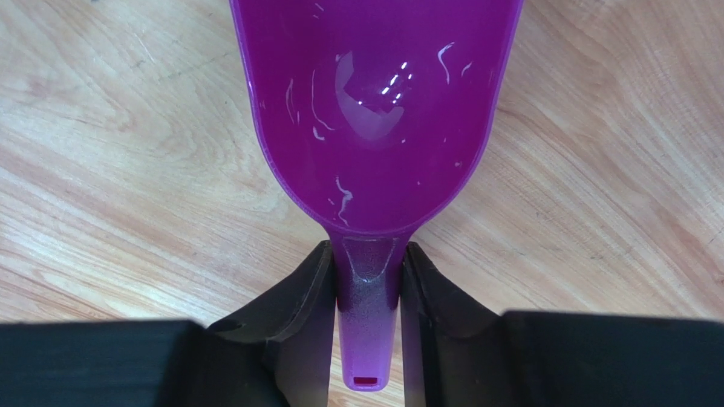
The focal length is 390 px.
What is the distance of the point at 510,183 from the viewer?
150 mm

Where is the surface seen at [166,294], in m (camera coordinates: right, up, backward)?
(-0.090, -0.042, -0.179)

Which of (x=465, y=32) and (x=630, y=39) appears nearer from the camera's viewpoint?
(x=465, y=32)

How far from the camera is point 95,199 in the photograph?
152 millimetres

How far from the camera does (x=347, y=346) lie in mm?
143

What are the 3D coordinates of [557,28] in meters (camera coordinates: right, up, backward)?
(0.062, 0.055, -0.121)

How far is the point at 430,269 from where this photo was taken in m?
0.109

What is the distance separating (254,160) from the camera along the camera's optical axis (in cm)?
14.4

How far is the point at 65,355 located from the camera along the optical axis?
0.032 metres

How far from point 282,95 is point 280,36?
0.044 ft

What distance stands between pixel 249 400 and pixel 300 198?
0.193 feet

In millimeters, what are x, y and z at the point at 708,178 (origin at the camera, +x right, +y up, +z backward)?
(136, 10, -150)

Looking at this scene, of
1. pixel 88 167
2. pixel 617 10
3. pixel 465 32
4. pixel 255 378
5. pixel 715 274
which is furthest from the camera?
pixel 715 274

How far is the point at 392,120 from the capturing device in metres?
0.097

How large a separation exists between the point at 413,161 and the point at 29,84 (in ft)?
0.424

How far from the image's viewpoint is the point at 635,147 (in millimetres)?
143

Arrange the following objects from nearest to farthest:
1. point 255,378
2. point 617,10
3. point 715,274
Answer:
point 255,378 → point 617,10 → point 715,274

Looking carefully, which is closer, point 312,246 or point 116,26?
point 116,26

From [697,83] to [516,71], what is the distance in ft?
0.207

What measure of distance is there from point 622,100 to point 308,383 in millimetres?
136

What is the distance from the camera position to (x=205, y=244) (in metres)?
0.164

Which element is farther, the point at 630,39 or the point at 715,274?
the point at 715,274

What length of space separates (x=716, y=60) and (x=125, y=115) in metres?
0.200
